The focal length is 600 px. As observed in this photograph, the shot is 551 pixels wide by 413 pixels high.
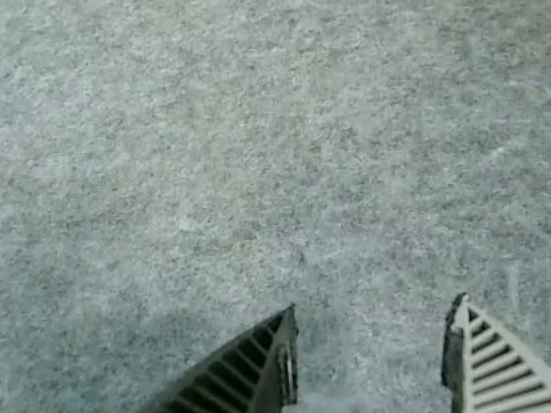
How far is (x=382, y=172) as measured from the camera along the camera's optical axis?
0.679ft

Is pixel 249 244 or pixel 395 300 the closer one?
pixel 395 300

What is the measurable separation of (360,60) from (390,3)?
3.3 cm

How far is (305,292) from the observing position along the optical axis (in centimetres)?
18.9

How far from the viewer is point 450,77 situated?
0.730 feet

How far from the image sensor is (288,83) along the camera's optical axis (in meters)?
0.239

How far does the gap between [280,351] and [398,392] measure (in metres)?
0.060

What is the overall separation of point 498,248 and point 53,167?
0.550 feet

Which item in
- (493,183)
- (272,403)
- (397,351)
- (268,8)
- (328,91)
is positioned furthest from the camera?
(268,8)

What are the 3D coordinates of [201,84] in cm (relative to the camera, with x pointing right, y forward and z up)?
(-2.9, 24.9, 4.9)

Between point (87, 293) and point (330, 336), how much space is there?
0.279ft

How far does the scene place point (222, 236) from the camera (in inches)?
8.17

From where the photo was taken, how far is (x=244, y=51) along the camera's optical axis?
254mm

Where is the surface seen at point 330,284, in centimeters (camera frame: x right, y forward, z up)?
(1.7, 18.9, -2.5)

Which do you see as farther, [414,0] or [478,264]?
[414,0]

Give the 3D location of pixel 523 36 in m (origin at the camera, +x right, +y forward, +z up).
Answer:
(0.094, 0.225, 0.065)

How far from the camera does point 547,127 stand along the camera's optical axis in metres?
0.202

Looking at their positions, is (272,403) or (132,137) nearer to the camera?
(272,403)

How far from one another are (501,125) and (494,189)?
0.087ft

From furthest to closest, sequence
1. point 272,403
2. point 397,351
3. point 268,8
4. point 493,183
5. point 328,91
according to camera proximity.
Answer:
point 268,8 > point 328,91 > point 493,183 > point 397,351 > point 272,403

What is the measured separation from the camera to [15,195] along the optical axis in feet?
0.783

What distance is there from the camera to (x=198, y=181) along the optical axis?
0.730 feet

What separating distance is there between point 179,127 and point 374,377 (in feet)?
0.408
